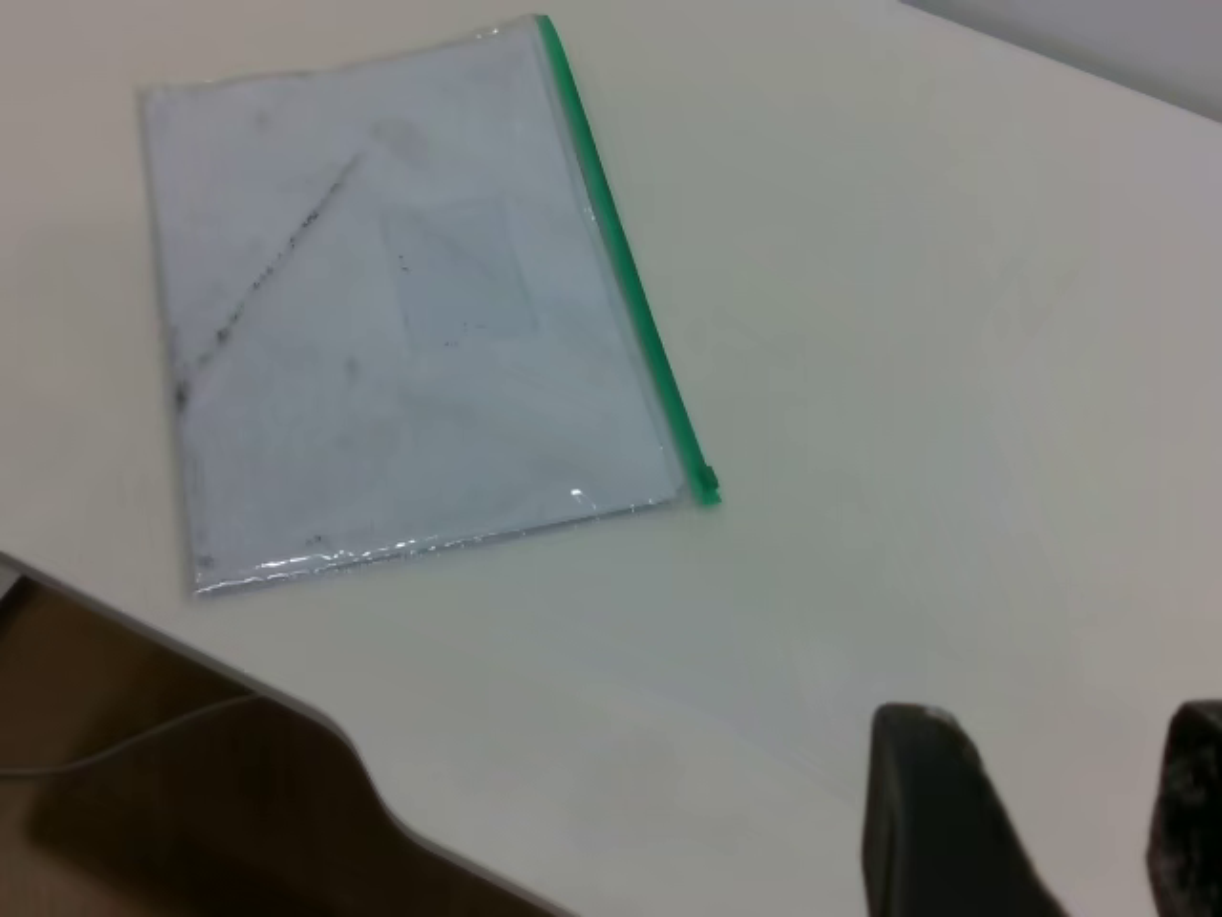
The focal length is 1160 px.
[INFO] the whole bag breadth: 23 centimeters
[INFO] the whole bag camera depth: 56 centimeters
